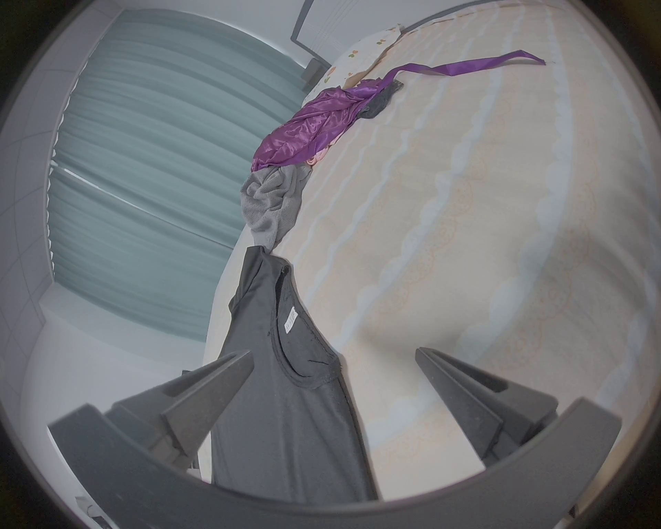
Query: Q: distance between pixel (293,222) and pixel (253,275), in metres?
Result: roughly 0.149 m
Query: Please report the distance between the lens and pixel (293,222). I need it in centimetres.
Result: roughly 34.4 cm
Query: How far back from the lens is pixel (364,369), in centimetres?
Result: roughly 11.9 cm
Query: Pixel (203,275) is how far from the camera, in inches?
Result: roughly 64.4 in
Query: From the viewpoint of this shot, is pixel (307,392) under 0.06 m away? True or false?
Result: false
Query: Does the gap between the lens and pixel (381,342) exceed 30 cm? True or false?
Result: false
